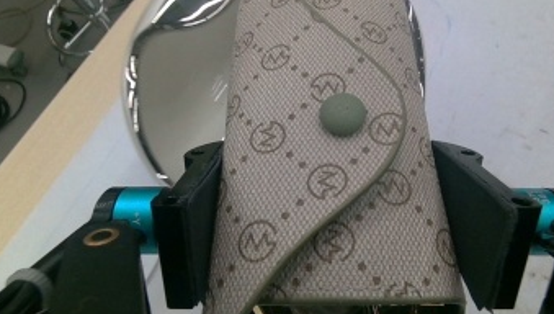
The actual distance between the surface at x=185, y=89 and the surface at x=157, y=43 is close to 30 millimeters.
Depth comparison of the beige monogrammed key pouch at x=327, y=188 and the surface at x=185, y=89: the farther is the surface at x=185, y=89.
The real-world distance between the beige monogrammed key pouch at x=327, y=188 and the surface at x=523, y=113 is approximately 204 millimeters.
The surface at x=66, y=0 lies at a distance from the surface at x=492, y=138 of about 1317 millimeters.
